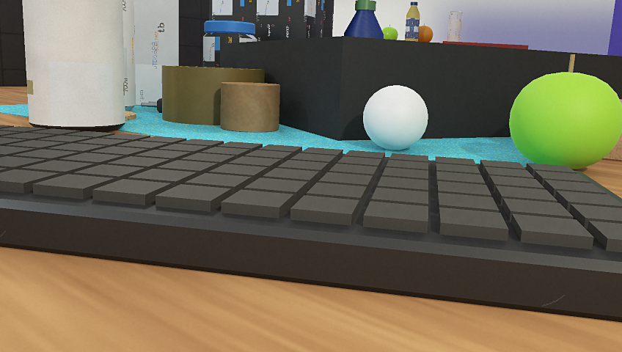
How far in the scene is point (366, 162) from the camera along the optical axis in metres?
0.219

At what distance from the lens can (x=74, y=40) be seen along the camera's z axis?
37.2cm

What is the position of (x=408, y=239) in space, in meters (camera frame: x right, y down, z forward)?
(0.023, 0.015, 0.131)

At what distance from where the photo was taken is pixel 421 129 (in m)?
0.356

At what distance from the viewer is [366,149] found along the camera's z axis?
367 mm

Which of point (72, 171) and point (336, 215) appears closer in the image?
point (336, 215)

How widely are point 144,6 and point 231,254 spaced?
21.82 inches

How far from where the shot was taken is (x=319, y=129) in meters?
0.433

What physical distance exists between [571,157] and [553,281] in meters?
0.202

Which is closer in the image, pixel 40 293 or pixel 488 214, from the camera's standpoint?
pixel 40 293

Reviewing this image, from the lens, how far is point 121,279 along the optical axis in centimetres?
13.6

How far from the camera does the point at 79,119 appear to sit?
382 mm

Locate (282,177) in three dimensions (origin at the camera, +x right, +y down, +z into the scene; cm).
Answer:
(-1.0, 0.1, 18.2)

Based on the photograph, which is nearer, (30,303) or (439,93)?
(30,303)

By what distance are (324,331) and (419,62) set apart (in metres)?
0.343

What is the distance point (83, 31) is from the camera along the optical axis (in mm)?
373

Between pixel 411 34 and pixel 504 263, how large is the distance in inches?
90.24

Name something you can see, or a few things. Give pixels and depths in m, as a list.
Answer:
- ball [395,117]: 0.347 m
- keyboard [322,220]: 0.142 m
